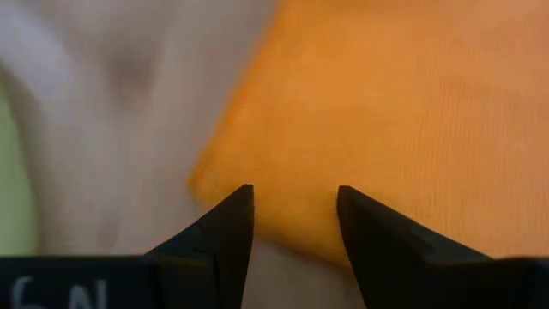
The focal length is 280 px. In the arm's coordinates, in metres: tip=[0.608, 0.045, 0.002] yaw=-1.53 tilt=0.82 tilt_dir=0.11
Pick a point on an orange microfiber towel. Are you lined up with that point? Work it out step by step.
Orange microfiber towel: at (389, 106)
Going straight down, the gripper lands at: (301, 202)
Offset right in the image: about 0.040 m
Offset up in the image: about 0.042 m
Image right, in the arm's axes = (cos(yaw), sin(yaw)) = (cos(-1.53), sin(-1.53)) = (0.041, -0.999)
Image up, in the arm's axes = (-sin(yaw), cos(yaw)) = (0.999, 0.041)
Move = offset right * image right + offset up * image up = 0.040 * (0.041, -0.999) + 0.042 * (0.999, 0.041) = (0.044, -0.038) m
New position = tip + move = (0.608, 0.045) + (0.044, -0.038) = (0.652, 0.007) m
Length of the move = sqrt(0.044^2 + (-0.038)^2) = 0.058 m
Lined up (within 0.02 m)? 0.058 >= 0.02, so no
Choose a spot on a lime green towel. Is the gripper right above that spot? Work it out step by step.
Lime green towel: at (18, 211)
Going straight down, the gripper lands at: (301, 202)
Offset right in the image: about -0.104 m
Offset up in the image: about -0.006 m
Image right, in the arm's axes = (cos(yaw), sin(yaw)) = (cos(-1.53), sin(-1.53)) = (0.041, -0.999)
Image up, in the arm's axes = (-sin(yaw), cos(yaw)) = (0.999, 0.041)
Move = offset right * image right + offset up * image up = -0.104 * (0.041, -0.999) + (-0.006) * (0.999, 0.041) = (-0.010, 0.104) m
New position = tip + move = (0.608, 0.045) + (-0.010, 0.104) = (0.598, 0.149) m
Length of the move = sqrt((-0.010)^2 + 0.104^2) = 0.104 m
Lined up (within 0.02 m)? 0.104 >= 0.02, so no
